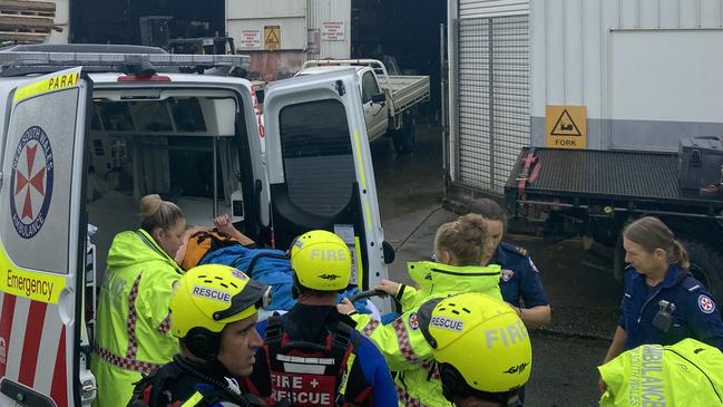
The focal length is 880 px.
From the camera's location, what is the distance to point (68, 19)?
73.8 ft

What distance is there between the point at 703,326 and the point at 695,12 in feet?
16.4

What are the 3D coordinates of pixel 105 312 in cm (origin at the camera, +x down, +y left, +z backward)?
(50, 117, -402)

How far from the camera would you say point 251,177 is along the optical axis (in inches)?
207

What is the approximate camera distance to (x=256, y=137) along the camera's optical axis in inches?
205

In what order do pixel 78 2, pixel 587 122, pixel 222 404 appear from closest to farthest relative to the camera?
pixel 222 404 < pixel 587 122 < pixel 78 2

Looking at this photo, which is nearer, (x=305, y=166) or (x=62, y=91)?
(x=62, y=91)

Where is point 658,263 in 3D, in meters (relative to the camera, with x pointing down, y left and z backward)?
(0.27, -1.33, -3.96)

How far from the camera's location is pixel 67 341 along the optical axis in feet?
11.4

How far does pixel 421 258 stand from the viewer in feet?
33.1

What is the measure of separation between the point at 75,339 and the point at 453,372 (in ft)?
6.14

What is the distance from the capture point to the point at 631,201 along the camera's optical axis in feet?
23.7

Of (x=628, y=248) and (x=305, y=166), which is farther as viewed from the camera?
(x=305, y=166)

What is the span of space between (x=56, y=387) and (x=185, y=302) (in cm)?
138

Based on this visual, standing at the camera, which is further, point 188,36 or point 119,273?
point 188,36

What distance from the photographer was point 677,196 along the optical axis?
23.4 feet

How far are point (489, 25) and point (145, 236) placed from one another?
7451 millimetres

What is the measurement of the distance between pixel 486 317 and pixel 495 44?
345 inches

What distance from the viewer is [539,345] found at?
23.9 ft

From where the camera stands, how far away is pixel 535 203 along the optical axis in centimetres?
754

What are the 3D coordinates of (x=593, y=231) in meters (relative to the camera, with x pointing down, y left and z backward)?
(0.24, -2.01, -7.67)

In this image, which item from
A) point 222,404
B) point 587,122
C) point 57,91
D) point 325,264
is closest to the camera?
point 222,404

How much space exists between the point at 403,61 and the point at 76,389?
2256 centimetres
